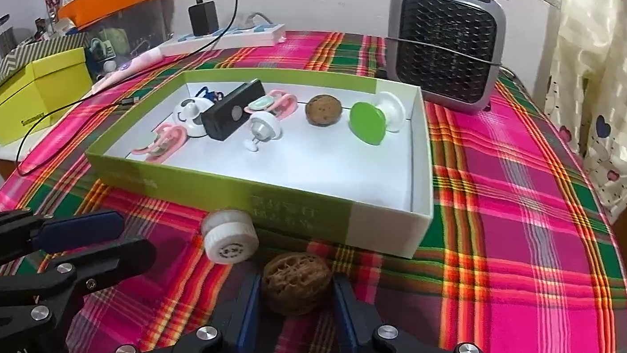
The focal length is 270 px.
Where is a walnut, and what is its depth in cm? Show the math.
Location: (296, 283)
Opposite edges: (261, 284), (330, 284)
Size in the image = 330 - 261 = 69 px
Physical size ~ 2.8 cm
Distance = focal length * physical size / size in the image = 270 * 2.8 / 69 = 11.0 cm
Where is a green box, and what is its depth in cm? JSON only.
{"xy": [295, 205], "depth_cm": 13.0}
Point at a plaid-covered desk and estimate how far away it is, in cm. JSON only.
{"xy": [518, 269], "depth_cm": 12.2}
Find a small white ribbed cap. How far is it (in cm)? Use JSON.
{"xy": [230, 238], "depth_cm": 12.4}
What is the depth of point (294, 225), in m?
0.143
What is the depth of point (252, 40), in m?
0.387
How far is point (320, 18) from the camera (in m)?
0.478
